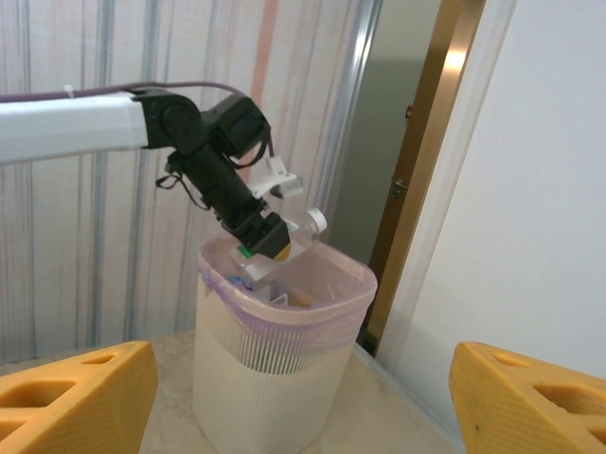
### From this vantage point, how far off is the spot at pixel 545,155?
64.2 cm, roughly.

### Tell me the distance between the camera and the spot at pixel 384,172.
257.4 cm from the camera.

### Which is farther away in this picture, the spot at pixel 349,221 or the spot at pixel 562,287?
The spot at pixel 349,221 is further away.

### From where this photo was taken, how far away is the spot at pixel 19,115?
It's about 33.9 cm away.

